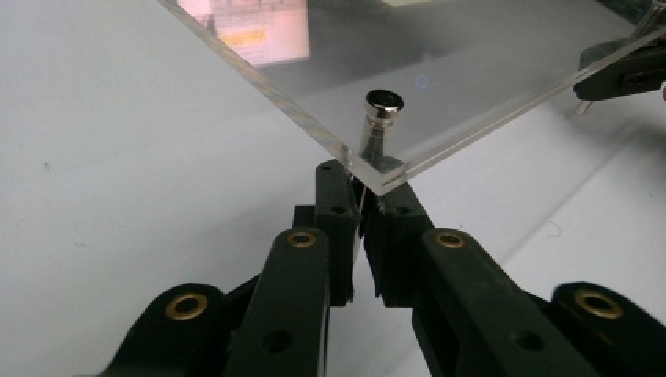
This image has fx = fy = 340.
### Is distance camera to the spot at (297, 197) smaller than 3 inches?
No.

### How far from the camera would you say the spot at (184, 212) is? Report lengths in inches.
4.9 inches.

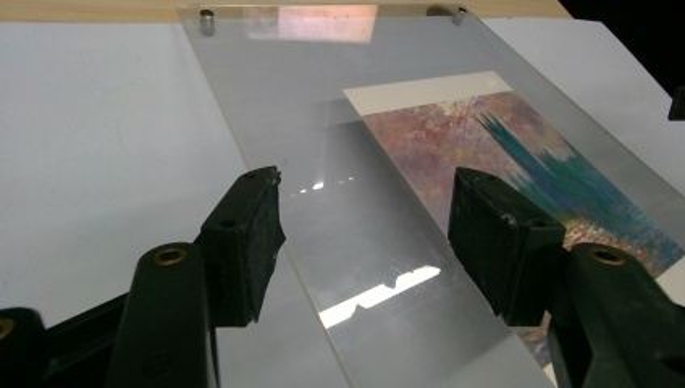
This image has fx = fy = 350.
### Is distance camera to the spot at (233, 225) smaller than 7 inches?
Yes.

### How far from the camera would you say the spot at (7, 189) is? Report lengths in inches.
5.6 inches.

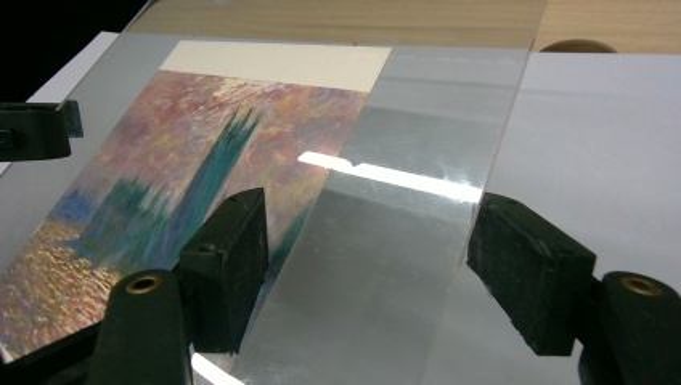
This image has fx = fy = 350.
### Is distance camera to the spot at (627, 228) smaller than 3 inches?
No.

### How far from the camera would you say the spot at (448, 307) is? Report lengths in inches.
6.1 inches.

